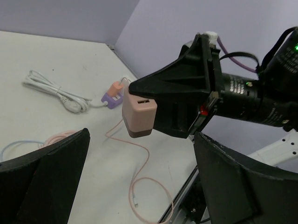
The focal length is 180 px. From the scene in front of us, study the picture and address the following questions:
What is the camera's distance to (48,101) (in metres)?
0.478

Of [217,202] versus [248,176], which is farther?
[217,202]

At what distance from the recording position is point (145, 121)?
186 millimetres

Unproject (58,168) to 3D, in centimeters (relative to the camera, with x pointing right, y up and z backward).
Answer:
(-5.0, -3.0, -10.0)

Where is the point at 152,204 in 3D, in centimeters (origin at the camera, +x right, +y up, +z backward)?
(1.1, -23.1, -46.0)

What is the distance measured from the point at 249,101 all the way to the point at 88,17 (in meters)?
0.717

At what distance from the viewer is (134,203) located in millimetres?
433

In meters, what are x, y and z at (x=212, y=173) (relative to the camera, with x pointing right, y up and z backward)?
(0.037, -0.036, -0.107)

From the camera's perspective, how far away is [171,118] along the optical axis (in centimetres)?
23.3

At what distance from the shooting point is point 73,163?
0.389 feet

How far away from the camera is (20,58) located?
0.516 metres

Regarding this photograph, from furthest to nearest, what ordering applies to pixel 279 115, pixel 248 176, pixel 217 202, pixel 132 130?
pixel 279 115, pixel 132 130, pixel 217 202, pixel 248 176

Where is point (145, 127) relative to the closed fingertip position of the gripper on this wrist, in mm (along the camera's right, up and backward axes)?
(3, 3, -42)

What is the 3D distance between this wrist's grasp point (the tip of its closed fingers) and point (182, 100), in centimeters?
6.2

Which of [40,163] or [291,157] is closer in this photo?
[40,163]

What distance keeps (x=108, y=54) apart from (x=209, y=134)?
59.0 cm

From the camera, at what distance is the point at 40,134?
16.00 inches

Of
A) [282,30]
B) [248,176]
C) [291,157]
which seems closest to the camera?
[248,176]

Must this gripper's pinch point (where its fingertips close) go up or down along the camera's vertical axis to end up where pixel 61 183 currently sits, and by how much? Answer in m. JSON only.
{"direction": "down", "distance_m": 0.022}

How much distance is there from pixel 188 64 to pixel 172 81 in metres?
0.036

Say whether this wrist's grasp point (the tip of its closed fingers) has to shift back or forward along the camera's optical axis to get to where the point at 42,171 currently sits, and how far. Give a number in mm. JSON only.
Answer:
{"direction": "back", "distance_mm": 64}

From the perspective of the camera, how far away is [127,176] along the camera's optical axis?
472mm

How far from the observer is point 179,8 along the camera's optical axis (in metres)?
0.751

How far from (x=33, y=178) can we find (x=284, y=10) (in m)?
0.789

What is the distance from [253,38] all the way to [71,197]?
2.458ft

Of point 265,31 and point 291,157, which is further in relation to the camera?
point 265,31

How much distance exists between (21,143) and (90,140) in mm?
154
